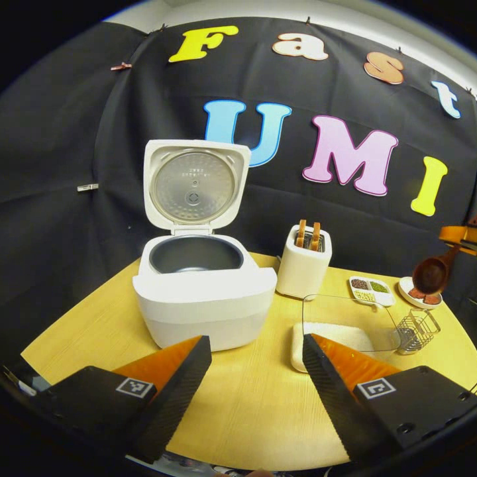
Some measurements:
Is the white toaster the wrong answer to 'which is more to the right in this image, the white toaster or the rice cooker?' No.
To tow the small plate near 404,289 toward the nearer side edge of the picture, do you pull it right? Yes.
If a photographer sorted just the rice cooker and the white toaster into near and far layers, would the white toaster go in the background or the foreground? The background.
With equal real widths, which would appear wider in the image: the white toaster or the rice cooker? The rice cooker.
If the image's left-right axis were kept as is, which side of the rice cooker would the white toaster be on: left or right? Right.
